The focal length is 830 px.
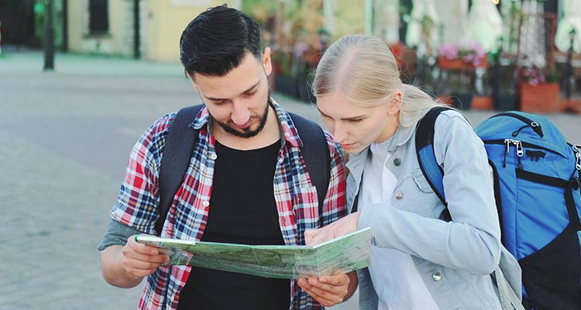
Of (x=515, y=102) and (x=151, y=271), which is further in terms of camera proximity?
(x=515, y=102)

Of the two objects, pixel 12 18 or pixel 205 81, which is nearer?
pixel 205 81

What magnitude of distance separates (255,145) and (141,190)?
13.0 inches

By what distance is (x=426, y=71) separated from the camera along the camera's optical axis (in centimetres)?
1370

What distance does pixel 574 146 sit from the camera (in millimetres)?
2107

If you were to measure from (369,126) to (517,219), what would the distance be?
40 centimetres

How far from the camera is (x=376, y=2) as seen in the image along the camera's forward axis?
75.6ft

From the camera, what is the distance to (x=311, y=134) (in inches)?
87.7

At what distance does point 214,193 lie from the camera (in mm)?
2172

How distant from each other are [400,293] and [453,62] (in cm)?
1166

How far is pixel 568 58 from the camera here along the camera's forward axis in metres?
14.1

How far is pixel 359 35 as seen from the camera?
6.82 feet

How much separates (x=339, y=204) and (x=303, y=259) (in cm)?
49

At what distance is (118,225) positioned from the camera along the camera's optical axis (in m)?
2.17

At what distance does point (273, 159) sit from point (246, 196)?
0.41 feet

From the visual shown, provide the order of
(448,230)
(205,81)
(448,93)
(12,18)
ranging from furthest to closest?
(12,18), (448,93), (205,81), (448,230)

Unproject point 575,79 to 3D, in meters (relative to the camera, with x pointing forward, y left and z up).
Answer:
(15.38, -5.28, 1.40)

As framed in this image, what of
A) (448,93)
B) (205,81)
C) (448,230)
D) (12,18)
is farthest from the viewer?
(12,18)

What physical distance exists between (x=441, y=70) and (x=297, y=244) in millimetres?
11859

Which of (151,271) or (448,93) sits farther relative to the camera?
(448,93)

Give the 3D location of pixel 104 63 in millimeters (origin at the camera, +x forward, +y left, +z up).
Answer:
(26141, 5847, 2869)

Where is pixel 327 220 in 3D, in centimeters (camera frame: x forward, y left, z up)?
(219, -10, -17)

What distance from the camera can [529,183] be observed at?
6.30 ft
